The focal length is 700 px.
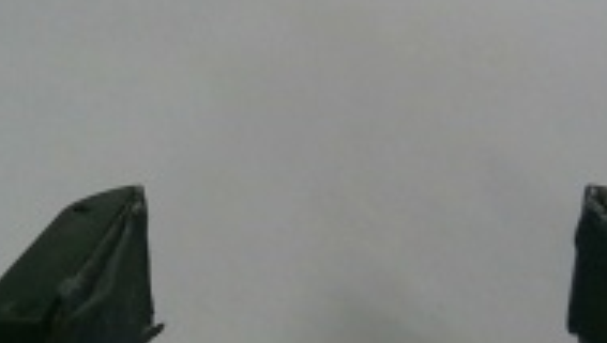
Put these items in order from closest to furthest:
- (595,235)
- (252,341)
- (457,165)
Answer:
(595,235) < (252,341) < (457,165)

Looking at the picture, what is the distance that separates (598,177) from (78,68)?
13.2cm

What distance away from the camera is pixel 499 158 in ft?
0.55

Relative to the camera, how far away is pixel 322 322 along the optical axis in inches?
5.80

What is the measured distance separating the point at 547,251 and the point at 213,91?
0.291 feet

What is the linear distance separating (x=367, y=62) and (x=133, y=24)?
0.06 m

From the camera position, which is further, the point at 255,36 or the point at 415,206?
the point at 255,36

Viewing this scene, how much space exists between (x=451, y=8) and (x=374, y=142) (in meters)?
0.05

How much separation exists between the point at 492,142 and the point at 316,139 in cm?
4.3

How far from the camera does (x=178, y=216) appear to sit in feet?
0.52

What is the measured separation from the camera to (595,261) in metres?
0.09

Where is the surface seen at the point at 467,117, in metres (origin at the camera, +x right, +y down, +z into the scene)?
(0.041, -0.013, 0.175)

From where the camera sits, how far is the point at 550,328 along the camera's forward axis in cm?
14.8

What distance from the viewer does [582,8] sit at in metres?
0.19

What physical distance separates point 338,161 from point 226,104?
0.105 feet

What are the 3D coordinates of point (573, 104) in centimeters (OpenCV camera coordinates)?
(6.8, -1.7, 17.8)

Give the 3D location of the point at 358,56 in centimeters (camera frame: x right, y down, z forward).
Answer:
(1.4, -3.0, 18.3)

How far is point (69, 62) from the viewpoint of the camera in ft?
0.59

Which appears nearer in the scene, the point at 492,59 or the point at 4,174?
the point at 4,174

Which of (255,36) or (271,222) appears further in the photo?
(255,36)

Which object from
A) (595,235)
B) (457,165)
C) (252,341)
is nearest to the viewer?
(595,235)

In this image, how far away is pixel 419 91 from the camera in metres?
0.18

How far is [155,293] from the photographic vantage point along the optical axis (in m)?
0.15
